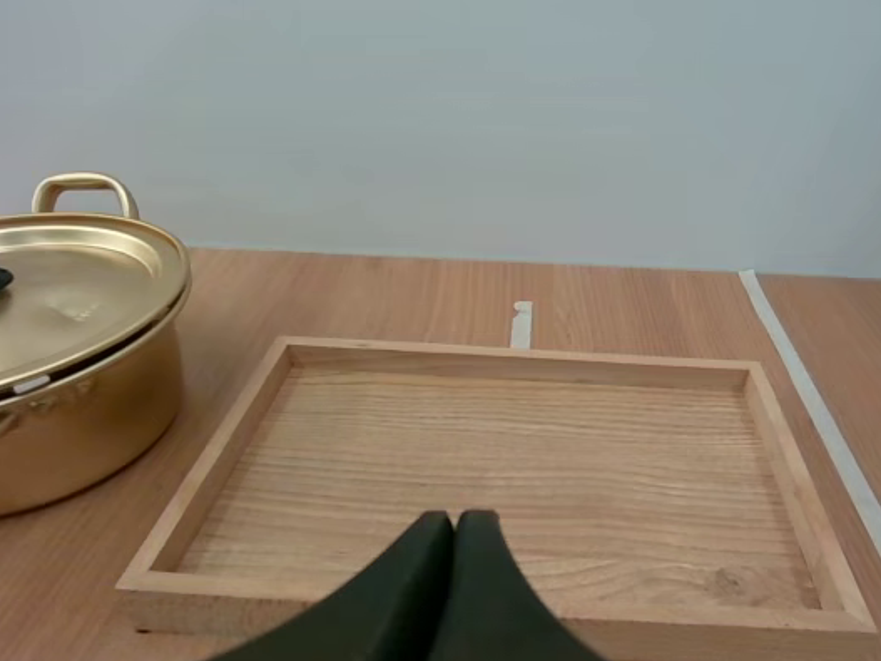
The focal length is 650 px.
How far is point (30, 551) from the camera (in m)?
0.259
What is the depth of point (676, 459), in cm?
30.6
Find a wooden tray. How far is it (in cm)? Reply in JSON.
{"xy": [647, 482], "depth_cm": 29.3}
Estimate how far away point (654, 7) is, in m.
0.383
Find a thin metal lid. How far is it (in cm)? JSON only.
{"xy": [97, 278], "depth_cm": 30.1}
